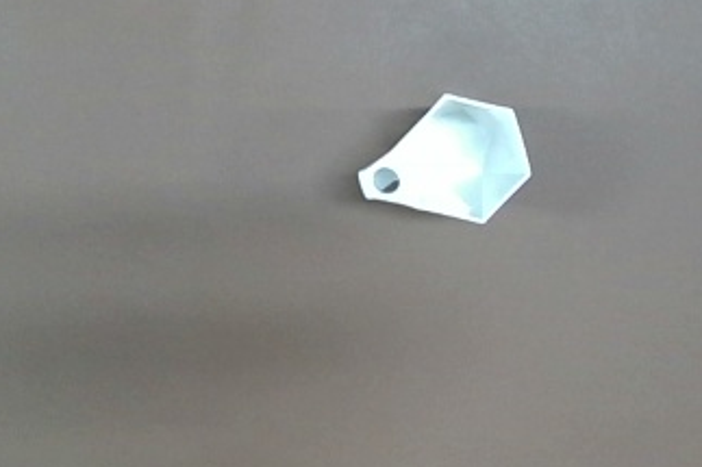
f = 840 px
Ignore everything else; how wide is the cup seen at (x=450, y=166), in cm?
Something like 9.8 cm.
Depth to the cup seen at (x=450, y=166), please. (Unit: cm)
I'd say 61.6 cm.
